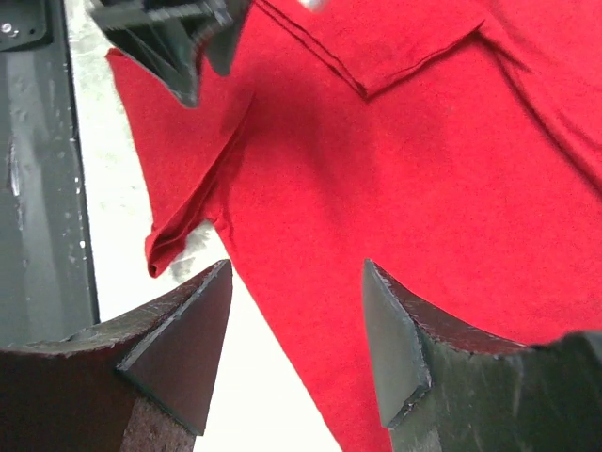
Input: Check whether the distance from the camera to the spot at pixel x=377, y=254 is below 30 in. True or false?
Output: true
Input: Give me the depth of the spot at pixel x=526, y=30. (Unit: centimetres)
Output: 29.4 cm
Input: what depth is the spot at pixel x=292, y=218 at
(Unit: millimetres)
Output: 316 mm
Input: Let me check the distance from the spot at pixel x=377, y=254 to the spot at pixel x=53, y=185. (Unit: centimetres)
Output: 31.6 cm
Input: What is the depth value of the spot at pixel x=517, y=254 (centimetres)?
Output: 28.4 cm
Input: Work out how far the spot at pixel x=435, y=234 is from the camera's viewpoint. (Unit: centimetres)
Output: 29.6 cm
